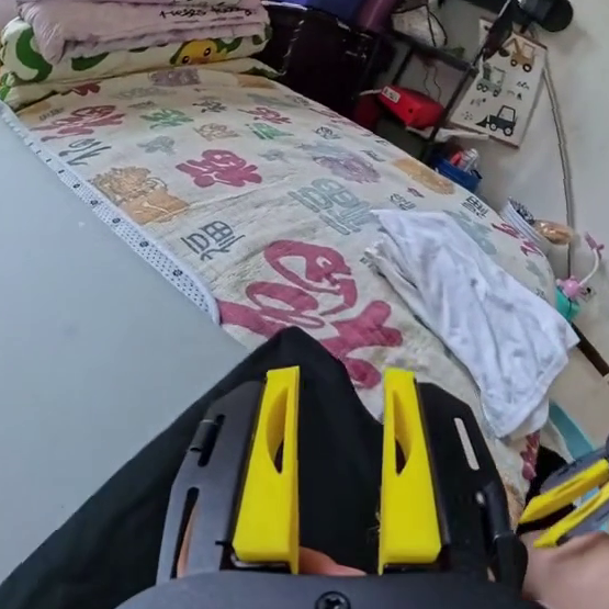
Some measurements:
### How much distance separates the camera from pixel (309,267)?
Around 0.412 meters.

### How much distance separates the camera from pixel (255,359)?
Around 0.274 meters.

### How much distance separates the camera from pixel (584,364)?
Around 1.581 meters.

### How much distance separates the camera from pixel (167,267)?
Around 0.329 meters.

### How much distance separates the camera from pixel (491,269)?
Around 0.524 meters.

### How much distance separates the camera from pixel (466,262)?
Around 0.455 meters.

